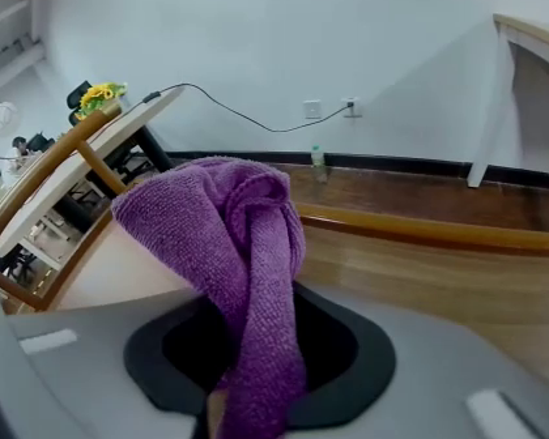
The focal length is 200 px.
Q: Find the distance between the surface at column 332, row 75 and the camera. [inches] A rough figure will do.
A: 26
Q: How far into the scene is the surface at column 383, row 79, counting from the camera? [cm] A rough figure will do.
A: 57
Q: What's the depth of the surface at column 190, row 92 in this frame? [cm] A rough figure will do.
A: 107
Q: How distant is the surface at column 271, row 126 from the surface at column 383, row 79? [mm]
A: 639
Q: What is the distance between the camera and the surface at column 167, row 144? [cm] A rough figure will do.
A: 181
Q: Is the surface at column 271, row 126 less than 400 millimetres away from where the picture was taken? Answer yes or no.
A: No.
